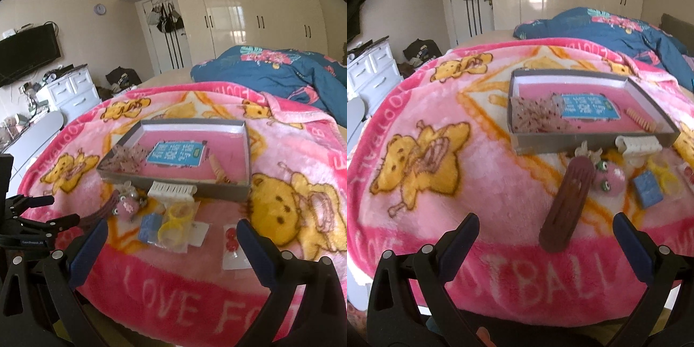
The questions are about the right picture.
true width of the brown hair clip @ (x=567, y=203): 33 millimetres
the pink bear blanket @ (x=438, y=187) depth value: 175 millimetres
